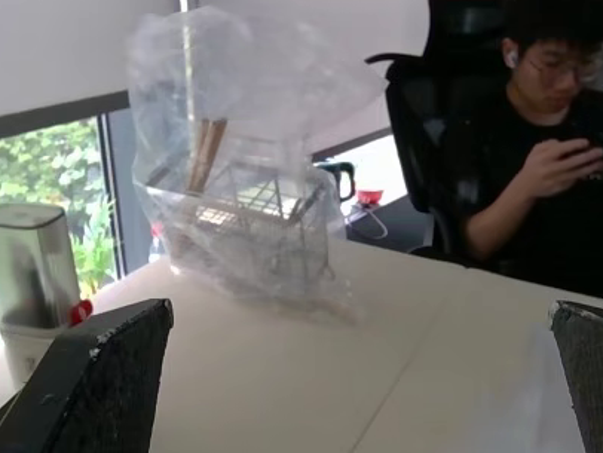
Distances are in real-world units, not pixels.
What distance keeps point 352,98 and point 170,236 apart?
26.0 centimetres

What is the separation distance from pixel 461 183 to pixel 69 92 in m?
0.734

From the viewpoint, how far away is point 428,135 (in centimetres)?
126.4

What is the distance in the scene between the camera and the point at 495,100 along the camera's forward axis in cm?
119.7

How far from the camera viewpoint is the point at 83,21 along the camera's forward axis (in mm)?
904

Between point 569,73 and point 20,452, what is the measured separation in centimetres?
116.3

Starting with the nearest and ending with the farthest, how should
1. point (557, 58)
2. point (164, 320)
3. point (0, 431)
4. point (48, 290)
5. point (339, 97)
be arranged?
point (0, 431) < point (164, 320) < point (48, 290) < point (339, 97) < point (557, 58)

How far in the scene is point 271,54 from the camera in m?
0.583

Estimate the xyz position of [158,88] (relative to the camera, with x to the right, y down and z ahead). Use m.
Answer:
(-0.143, -0.137, 0.599)

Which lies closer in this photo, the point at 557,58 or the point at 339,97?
the point at 339,97

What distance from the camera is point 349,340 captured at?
0.622m

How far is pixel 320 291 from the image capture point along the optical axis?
0.659 m

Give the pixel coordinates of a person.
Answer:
[565,141]

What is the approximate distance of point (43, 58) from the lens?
863 mm

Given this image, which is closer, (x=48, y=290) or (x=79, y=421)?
(x=79, y=421)

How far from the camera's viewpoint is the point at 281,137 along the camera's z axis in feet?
1.938

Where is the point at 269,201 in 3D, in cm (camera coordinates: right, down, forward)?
(-3.2, -2.4, 59.9)
